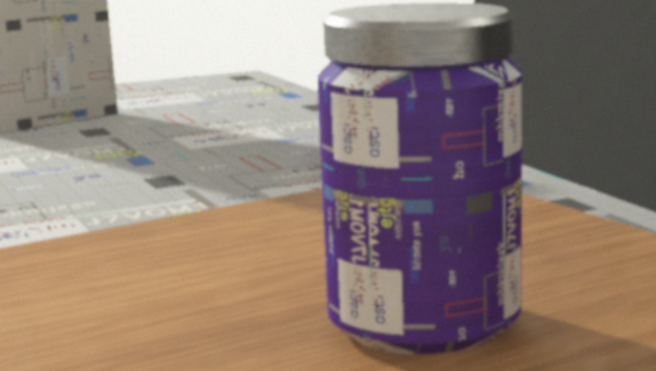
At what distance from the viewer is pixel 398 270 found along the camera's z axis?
0.38m

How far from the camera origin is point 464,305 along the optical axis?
38.4 cm

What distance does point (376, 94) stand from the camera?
369mm

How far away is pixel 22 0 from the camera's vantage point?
78.5cm

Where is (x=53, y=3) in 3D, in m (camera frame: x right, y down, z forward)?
(-0.175, -0.116, 0.799)

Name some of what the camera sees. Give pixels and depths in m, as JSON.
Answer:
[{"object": "jar", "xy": [421, 174], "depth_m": 0.371}]

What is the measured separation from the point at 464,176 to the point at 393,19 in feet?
0.17

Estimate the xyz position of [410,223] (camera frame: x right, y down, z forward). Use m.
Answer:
(0.026, 0.012, 0.376)

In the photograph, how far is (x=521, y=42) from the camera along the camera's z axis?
1.04 meters

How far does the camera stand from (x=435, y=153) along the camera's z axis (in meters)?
0.37

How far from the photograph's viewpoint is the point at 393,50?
1.202 feet

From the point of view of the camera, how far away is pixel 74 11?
0.81 metres
